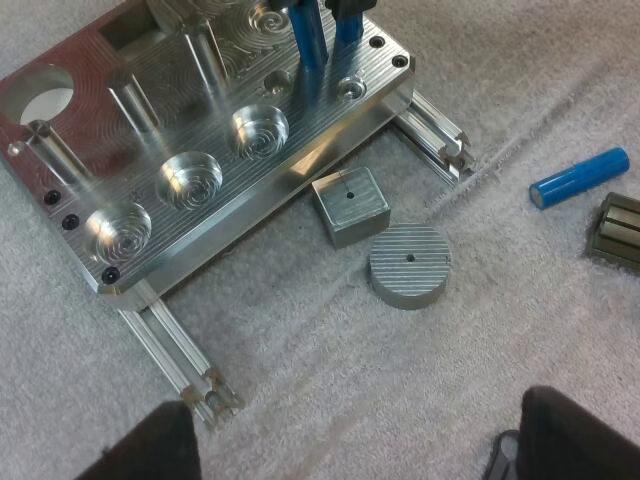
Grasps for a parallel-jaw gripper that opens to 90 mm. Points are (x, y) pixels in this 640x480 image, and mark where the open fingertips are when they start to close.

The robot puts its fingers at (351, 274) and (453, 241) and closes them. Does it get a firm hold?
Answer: Yes

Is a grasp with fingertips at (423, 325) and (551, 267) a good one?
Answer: No

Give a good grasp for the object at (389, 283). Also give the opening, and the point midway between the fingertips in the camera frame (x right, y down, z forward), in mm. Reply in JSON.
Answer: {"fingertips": [[353, 265], [464, 278]], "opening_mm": 71, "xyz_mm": [49, 13, 392]}

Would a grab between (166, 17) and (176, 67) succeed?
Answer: No

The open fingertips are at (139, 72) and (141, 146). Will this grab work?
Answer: Yes

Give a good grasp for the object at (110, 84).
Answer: [[108, 124], [165, 94]]

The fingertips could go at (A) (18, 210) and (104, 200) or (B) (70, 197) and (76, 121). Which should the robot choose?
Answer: B

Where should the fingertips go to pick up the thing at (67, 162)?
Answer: [[34, 181], [88, 140]]

